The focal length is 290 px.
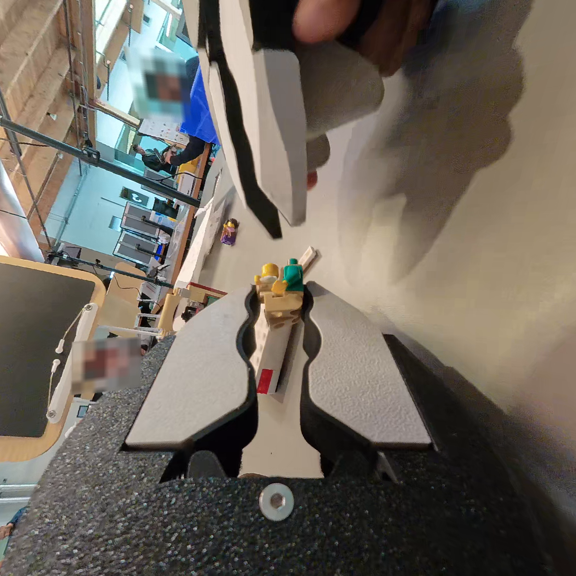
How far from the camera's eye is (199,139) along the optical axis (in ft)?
7.270

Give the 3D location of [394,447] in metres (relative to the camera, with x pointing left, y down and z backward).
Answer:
(-0.023, 0.035, -0.061)

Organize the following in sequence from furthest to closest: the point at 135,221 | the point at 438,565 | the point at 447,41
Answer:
the point at 135,221, the point at 447,41, the point at 438,565

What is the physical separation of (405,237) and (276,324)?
75 mm

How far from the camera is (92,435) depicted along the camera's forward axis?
0.060m

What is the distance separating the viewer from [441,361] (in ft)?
0.349

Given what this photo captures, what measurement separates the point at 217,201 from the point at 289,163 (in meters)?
0.504

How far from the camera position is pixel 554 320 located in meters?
0.083

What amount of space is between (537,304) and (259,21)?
122 mm

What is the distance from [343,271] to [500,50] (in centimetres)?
11.4

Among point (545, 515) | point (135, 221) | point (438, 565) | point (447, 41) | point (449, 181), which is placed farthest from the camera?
point (135, 221)

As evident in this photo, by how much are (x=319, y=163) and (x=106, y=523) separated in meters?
0.172

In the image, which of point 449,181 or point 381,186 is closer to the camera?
point 449,181

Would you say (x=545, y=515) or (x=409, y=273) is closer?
(x=545, y=515)

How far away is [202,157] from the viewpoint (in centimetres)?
219.4

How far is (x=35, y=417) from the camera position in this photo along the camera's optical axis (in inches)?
17.75

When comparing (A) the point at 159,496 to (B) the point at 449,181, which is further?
(B) the point at 449,181

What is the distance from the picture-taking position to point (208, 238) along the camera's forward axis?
0.456 metres

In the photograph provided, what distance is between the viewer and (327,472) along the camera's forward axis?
13.4 centimetres

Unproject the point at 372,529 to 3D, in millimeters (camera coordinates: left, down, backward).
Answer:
(-14, 39, -44)

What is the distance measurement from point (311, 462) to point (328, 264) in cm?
11.7

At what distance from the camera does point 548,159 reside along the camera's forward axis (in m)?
0.100

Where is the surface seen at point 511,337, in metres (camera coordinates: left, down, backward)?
(-0.070, 0.016, -0.091)
